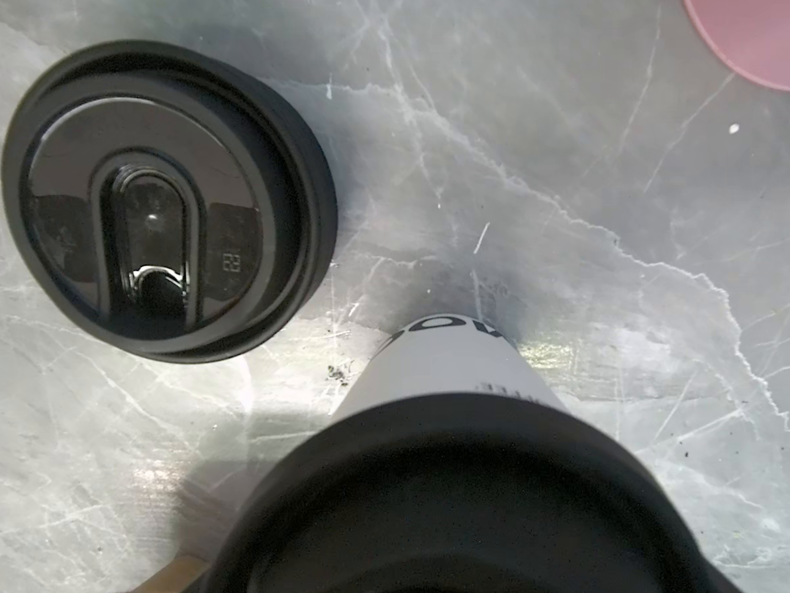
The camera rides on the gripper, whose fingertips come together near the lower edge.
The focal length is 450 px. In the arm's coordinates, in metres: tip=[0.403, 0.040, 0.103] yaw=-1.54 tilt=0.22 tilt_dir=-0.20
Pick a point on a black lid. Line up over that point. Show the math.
Black lid: pixel (167, 179)
Where the gripper would land: (452, 395)
Error right in the picture ≈ -0.081 m
Error up in the picture ≈ 0.078 m
Picture right, in the arm's axes = (cos(yaw), sin(yaw)) = (cos(-1.54), sin(-1.54)) = (0.031, -1.000)
Picture up, in the arm's axes = (-sin(yaw), cos(yaw)) = (1.000, 0.031)
Move = error right × picture right + error up × picture up = -0.081 × (0.031, -1.000) + 0.078 × (1.000, 0.031) = (0.075, 0.083) m
Target = tip + move = (0.403, 0.040) + (0.075, 0.083) = (0.478, 0.123) m
Length of the move = √(0.075² + 0.083²) = 0.112 m
Lined up before moving (within 0.02 m)? 0.112 ≥ 0.02, so no
